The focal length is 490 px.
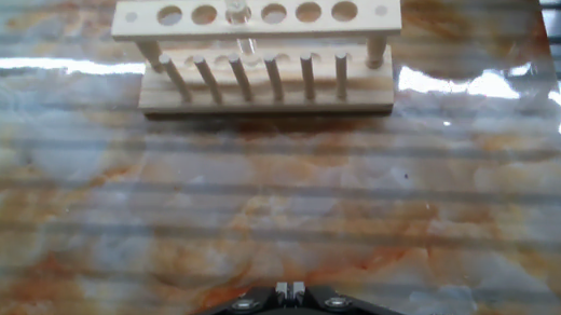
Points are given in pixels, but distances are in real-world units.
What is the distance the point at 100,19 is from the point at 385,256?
0.378m

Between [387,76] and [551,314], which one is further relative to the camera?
[387,76]

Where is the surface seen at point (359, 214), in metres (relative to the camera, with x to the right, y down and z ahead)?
(0.067, 0.048, 0.410)

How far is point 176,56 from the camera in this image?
1.564ft

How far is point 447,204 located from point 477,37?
0.173 meters

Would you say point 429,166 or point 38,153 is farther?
point 38,153

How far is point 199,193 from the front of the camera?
43.4cm

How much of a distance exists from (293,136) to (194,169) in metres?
0.095

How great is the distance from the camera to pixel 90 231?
43.2cm

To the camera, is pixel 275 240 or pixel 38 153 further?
pixel 38 153

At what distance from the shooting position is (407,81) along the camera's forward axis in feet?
1.487

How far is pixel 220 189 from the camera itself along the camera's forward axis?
433mm

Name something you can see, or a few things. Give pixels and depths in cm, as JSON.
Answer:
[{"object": "wooden rack", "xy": [264, 90], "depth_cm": 45.2}, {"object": "test tube", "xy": [236, 10], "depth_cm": 39.3}, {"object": "table", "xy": [274, 215], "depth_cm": 41.8}]

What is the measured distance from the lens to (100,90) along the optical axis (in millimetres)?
489

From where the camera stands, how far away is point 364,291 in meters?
0.386

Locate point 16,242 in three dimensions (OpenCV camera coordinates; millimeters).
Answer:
(-229, 74, 437)

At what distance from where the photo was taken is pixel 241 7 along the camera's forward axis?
392mm

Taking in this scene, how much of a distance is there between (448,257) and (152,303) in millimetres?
242
